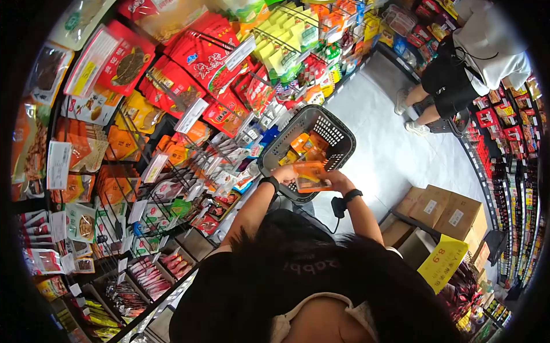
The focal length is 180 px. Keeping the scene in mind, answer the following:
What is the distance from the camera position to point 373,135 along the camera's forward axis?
1297mm

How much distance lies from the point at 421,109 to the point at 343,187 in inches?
53.29

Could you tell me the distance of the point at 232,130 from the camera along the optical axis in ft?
2.456

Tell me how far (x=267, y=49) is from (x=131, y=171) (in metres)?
0.715

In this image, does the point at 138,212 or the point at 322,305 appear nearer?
the point at 322,305

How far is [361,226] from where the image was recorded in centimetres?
41.3

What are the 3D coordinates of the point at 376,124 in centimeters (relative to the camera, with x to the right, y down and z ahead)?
(86.0, -40.8, 129.6)

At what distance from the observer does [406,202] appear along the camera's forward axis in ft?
3.762

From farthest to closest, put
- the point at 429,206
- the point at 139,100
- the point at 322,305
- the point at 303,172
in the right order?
the point at 429,206 > the point at 303,172 > the point at 139,100 > the point at 322,305

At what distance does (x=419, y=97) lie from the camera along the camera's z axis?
2.986ft

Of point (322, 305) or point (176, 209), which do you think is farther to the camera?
point (176, 209)

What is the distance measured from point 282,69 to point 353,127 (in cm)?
94.9

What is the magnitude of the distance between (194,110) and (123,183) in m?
0.458

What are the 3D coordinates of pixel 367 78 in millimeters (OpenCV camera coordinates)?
(851, -874, 1324)

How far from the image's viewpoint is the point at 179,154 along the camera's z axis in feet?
2.365

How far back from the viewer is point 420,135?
3.867 ft

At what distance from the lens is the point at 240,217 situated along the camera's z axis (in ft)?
1.221

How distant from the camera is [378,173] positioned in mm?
1294

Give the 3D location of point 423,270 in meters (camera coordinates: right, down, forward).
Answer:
(0.722, 0.484, 0.533)

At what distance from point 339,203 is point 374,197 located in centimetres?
100.5

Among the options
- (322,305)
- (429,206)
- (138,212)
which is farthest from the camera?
(429,206)

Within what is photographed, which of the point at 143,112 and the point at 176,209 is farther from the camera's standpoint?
the point at 176,209

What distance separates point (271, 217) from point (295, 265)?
0.323m
